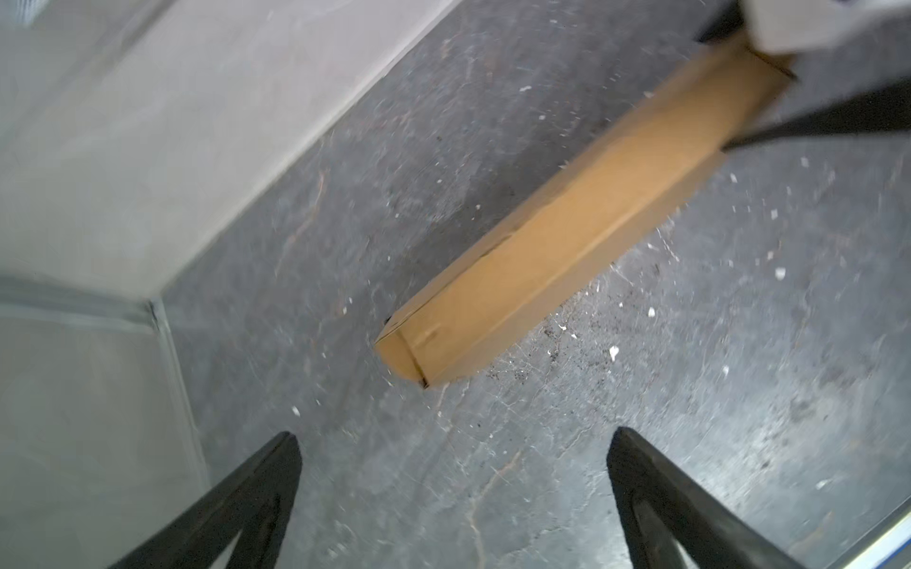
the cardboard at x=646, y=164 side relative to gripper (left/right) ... Right.
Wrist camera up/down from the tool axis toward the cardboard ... Up.
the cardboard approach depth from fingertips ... 129 millimetres.
